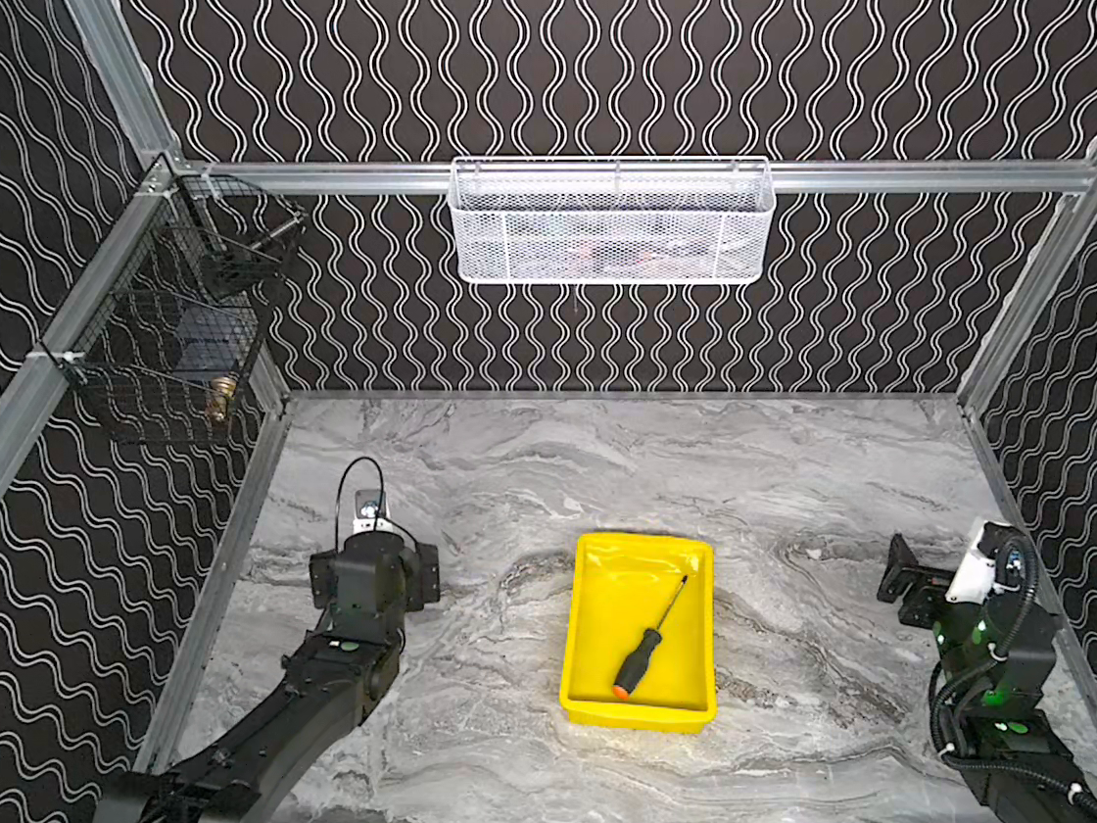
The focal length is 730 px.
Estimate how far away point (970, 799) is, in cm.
83.7
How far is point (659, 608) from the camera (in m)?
0.98
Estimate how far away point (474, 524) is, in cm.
106.8
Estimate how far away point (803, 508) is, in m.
1.09
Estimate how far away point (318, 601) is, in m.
0.83
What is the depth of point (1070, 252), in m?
1.01
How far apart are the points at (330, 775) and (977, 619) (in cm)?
70.9
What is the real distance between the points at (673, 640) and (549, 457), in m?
0.35
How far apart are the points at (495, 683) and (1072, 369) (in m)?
0.90
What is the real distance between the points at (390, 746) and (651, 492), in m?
0.50
